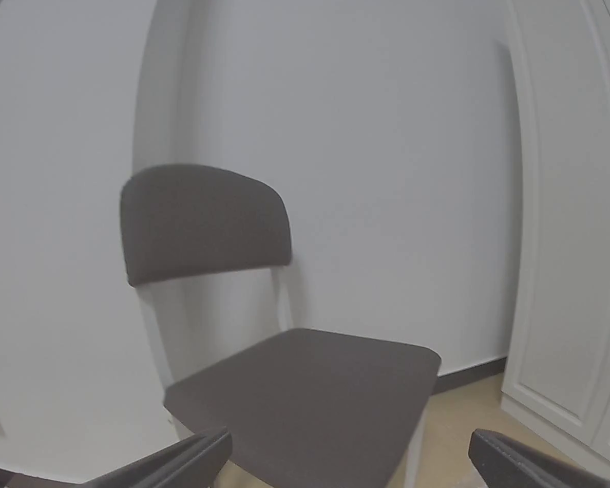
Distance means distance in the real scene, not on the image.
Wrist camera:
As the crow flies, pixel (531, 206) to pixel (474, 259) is 12.0 in.
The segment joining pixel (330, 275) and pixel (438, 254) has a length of 15.7 in.
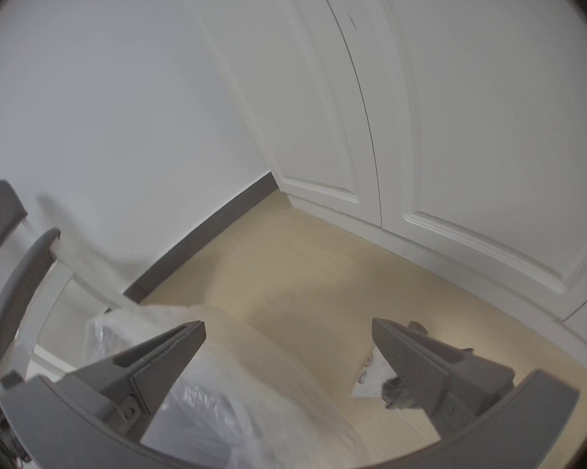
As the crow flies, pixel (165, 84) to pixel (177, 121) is 5.7 in.
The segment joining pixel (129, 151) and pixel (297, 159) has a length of 22.8 in.
